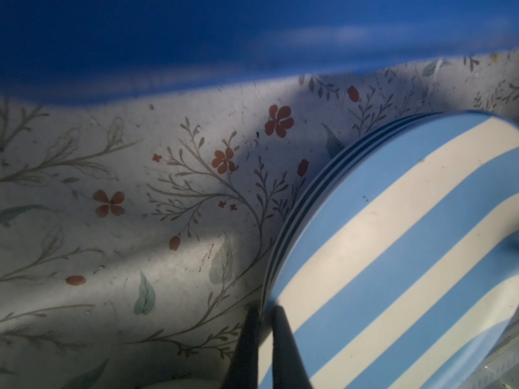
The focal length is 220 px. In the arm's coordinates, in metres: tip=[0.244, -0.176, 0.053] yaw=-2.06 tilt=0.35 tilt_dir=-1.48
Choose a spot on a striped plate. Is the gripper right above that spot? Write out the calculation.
Striped plate: pixel (407, 247)
Going straight down, the gripper lands at: (241, 262)
Error right in the image ≈ 0.086 m
Error up in the image ≈ 0.015 m
Image right, in the arm's axes = (cos(yaw), sin(yaw)) = (cos(-2.06), sin(-2.06)) = (-0.470, -0.883)
Image up, in the arm's axes = (-sin(yaw), cos(yaw)) = (0.883, -0.470)
Move = error right * image right + error up * image up = 0.086 * (-0.470, -0.883) + 0.015 * (0.883, -0.470) = (-0.027, -0.083) m
Goal = tip + move = (0.244, -0.176) + (-0.027, -0.083) = (0.217, -0.259) m
Distance to move = sqrt((-0.027)^2 + (-0.083)^2) = 0.087 m
Lined up (within 0.02 m)? 0.087 >= 0.02, so no
